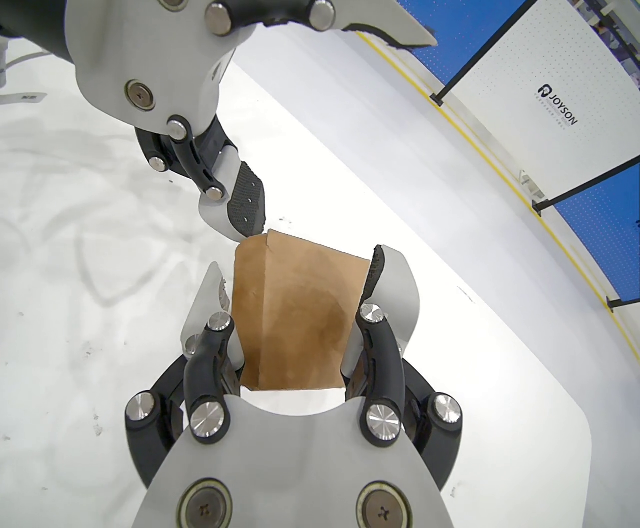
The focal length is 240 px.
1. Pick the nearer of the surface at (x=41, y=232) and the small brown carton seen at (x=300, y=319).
The small brown carton seen at (x=300, y=319)
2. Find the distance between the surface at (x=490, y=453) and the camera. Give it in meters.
Around 0.253m
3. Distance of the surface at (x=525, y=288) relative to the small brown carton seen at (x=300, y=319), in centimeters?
Around 217.9cm
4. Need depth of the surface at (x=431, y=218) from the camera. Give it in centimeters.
Around 139.7cm
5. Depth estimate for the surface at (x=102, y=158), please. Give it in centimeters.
Around 21.1cm
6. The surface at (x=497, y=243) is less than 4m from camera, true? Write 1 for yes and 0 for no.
1
